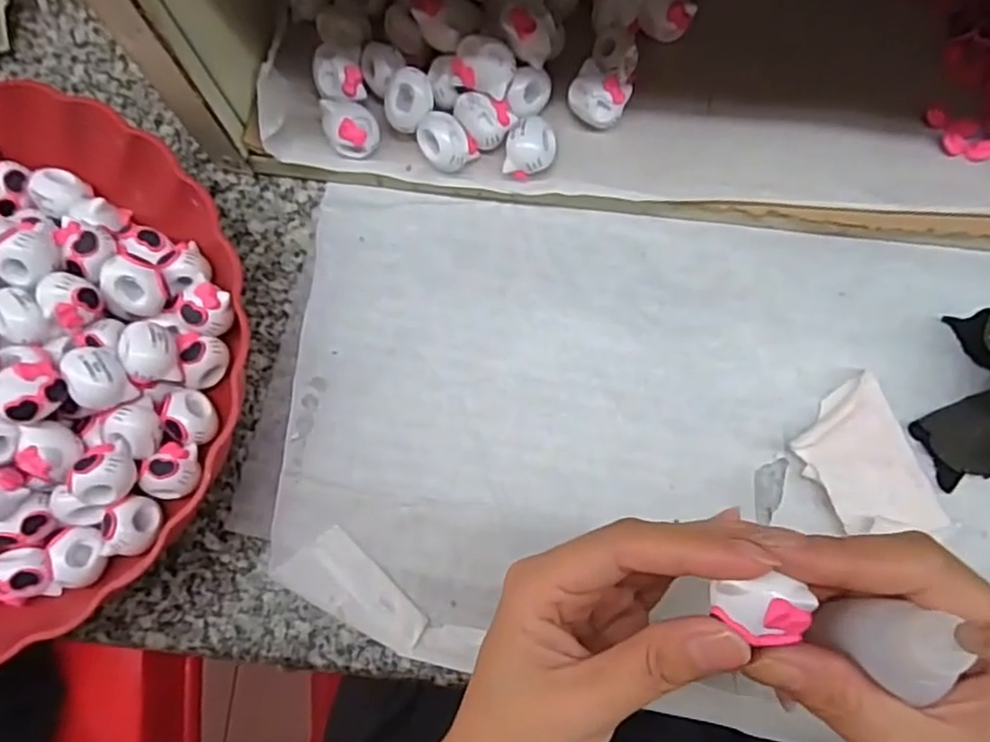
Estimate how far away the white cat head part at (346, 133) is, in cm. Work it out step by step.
Opposite edges: (322, 129), (380, 129)
Physical span ≈ 2.6 cm
Apparent span = 380 - 322 = 58 px
Focal length ≈ 680 px
Depth = focal length × physical span / apparent span = 680 × 2.6 / 58 = 30.5 cm
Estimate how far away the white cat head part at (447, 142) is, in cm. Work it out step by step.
Opposite edges: (425, 116), (467, 166)
Physical span ≈ 2.9 cm
Apparent span = √((467 - 425)² + (166 - 116)²) = 65 px
Depth = focal length × physical span / apparent span = 680 × 2.9 / 65 = 30.3 cm
